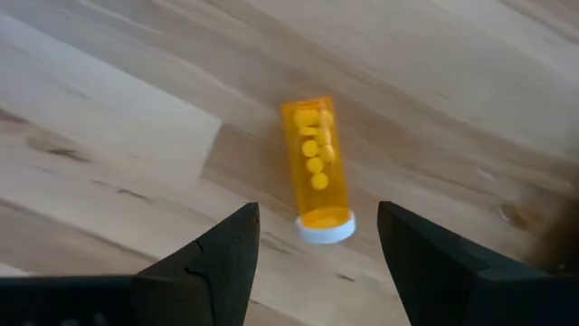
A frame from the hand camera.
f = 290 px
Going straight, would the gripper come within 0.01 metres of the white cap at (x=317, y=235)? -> Nope.
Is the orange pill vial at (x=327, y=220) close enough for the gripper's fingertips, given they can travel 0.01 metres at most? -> Nope.
